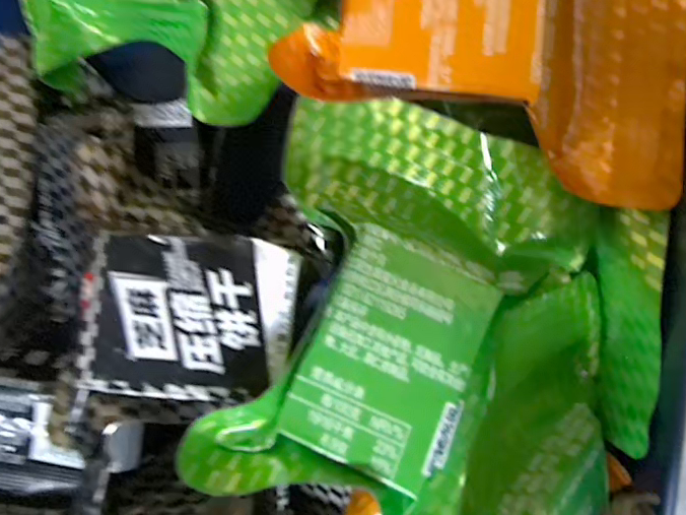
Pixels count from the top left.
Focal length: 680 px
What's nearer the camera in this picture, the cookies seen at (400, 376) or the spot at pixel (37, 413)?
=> The cookies seen at (400, 376)
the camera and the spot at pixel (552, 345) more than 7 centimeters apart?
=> Yes
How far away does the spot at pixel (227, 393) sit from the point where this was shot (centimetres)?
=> 15.7 centimeters
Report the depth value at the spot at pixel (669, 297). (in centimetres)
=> 12.4 centimeters
